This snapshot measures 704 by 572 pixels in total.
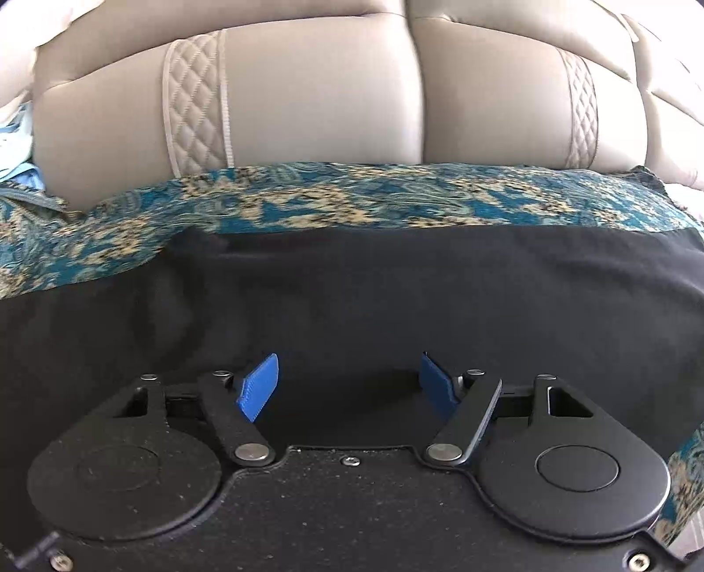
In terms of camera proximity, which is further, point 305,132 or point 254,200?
point 305,132

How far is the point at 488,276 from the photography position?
21.0cm

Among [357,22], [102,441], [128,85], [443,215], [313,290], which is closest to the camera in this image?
[102,441]

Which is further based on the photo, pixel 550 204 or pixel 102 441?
pixel 550 204

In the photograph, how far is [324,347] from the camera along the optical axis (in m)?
0.174

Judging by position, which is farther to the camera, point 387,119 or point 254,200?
point 387,119

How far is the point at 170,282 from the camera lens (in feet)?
0.637

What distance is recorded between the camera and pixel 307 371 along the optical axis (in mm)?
163

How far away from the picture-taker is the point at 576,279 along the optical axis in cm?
20.6

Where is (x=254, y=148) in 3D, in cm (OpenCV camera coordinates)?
(-12.8, -17.2, 40.0)

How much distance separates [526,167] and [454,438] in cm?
51.5

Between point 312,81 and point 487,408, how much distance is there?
434 millimetres

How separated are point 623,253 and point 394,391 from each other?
24.4cm

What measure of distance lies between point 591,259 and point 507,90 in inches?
14.23

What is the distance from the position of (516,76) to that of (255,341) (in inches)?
21.44

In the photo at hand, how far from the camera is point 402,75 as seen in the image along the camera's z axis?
0.405 meters

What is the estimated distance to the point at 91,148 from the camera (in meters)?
0.345

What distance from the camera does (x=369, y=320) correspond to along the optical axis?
0.186 m

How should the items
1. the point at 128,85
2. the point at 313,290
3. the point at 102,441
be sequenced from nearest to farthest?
the point at 102,441
the point at 313,290
the point at 128,85

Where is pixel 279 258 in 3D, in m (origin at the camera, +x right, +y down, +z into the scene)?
(-0.047, -0.013, 0.211)

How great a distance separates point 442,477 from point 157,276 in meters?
0.212

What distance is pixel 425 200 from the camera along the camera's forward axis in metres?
0.306

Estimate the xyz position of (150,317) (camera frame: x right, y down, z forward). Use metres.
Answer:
(-0.124, 0.024, 0.175)
